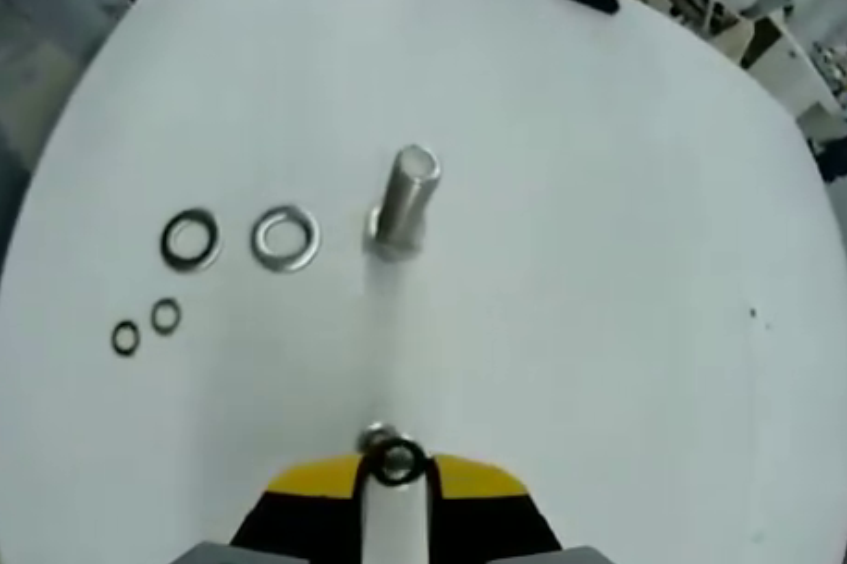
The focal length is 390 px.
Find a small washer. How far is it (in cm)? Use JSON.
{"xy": [291, 213], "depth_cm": 20.0}
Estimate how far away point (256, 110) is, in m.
0.217
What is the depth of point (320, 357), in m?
0.182
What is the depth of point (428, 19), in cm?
26.6
